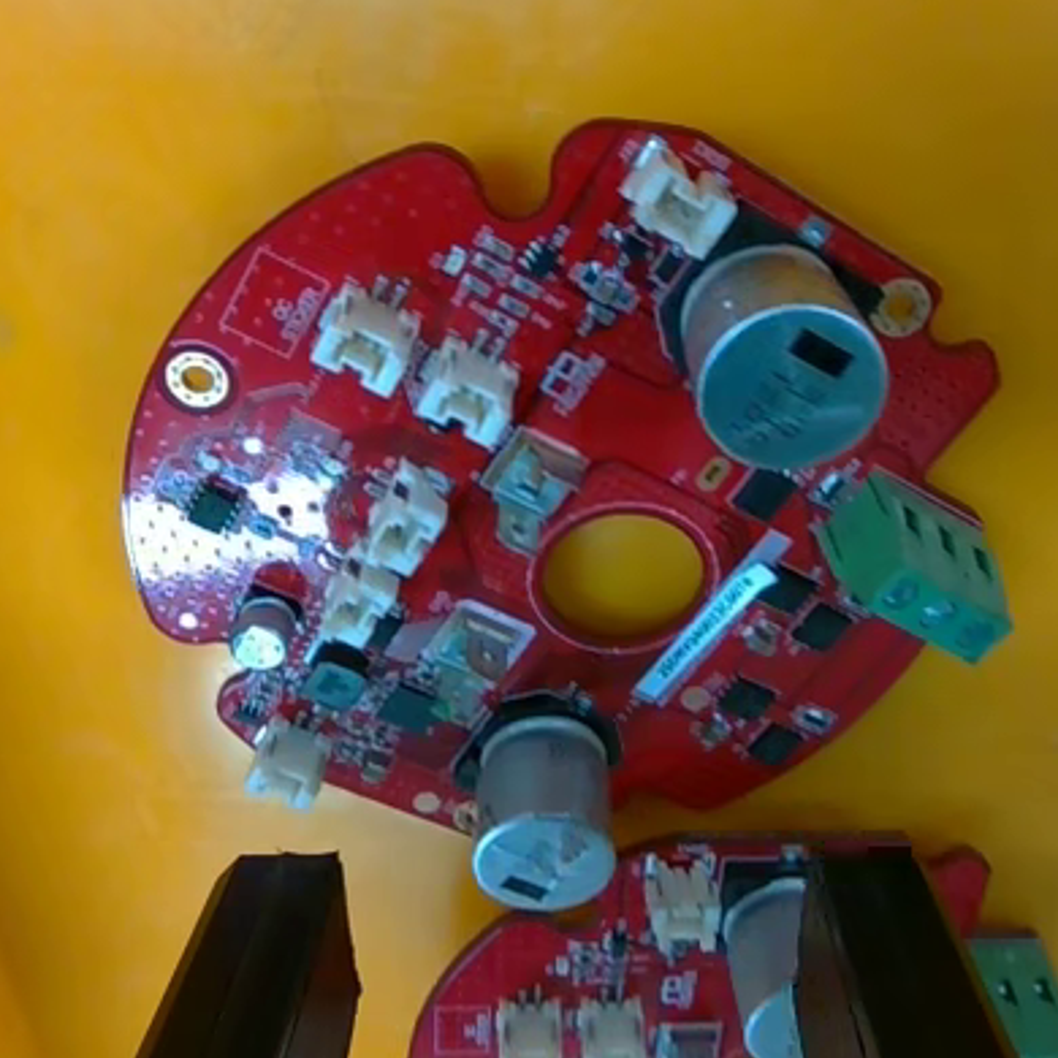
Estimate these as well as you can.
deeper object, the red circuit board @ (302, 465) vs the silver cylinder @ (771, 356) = the red circuit board
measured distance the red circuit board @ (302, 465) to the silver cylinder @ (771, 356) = 2 inches
